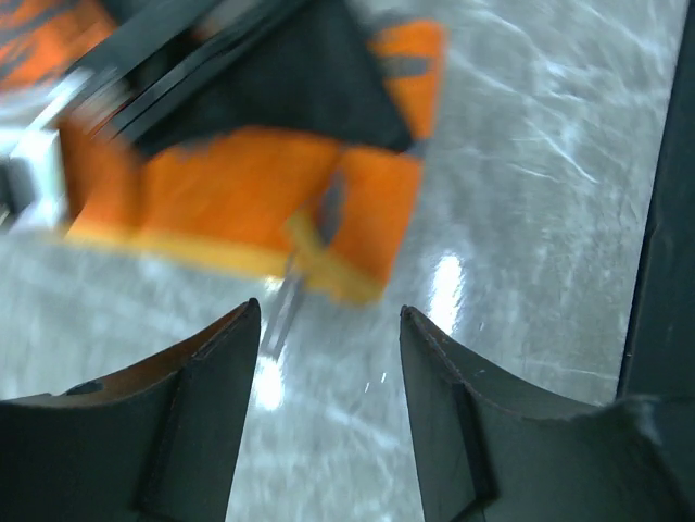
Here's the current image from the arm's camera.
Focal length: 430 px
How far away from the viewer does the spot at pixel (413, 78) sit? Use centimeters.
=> 18.7 cm.
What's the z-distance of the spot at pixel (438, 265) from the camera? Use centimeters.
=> 22.9 cm.
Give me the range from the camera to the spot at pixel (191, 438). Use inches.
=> 3.4 in.
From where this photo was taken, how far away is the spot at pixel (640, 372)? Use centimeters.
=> 23.2 cm.
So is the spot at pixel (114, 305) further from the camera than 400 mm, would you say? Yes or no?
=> No.
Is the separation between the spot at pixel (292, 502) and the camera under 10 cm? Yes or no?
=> No.
